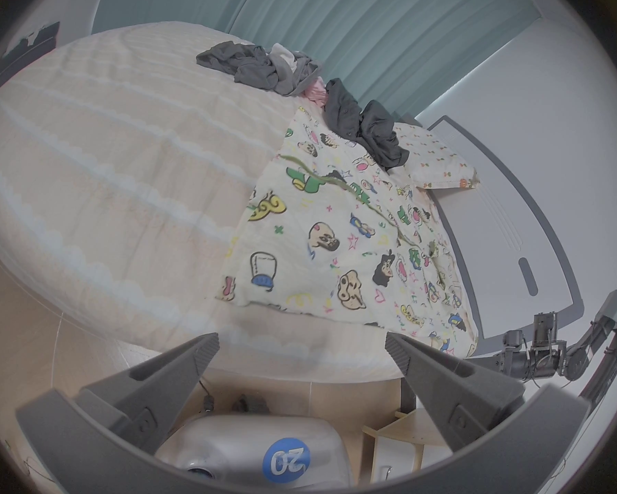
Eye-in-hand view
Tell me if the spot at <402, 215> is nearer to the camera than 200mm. No.
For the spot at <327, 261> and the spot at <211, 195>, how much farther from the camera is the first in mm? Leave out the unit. 48
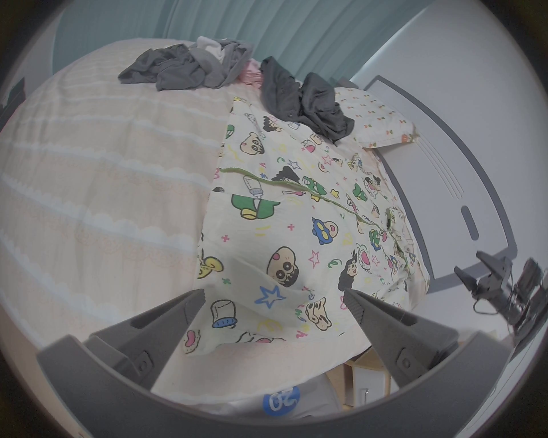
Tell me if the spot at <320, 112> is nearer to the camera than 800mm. Yes.
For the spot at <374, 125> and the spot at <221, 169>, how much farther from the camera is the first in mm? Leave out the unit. 416
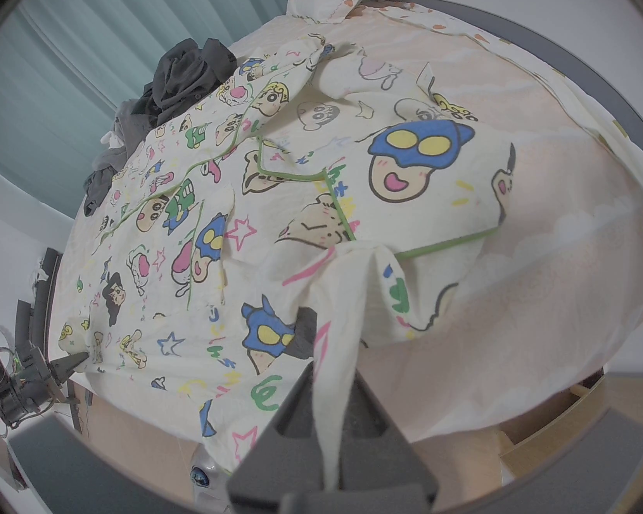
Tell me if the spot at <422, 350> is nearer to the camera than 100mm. Yes.
